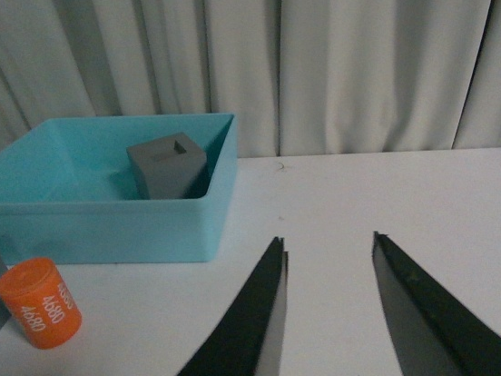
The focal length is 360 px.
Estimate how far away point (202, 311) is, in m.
0.388
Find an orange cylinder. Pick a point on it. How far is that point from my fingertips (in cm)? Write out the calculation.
Where the fingertips would meet: pixel (312, 243), depth ≈ 10.0 cm
Orange cylinder: pixel (33, 290), depth ≈ 31.8 cm
Ahead = object depth - fingertip depth = 31.8 - 10.0 = 21.8 cm
Right of the fingertips ≈ -23.1 cm
Down from the fingertips ≈ 9.1 cm
Total distance = √(ahead² + right² + down²) = √(21.8² + (-23.1)² + 9.1²) = 33.0 cm
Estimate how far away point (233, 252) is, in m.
0.460
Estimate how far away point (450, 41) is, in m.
0.543
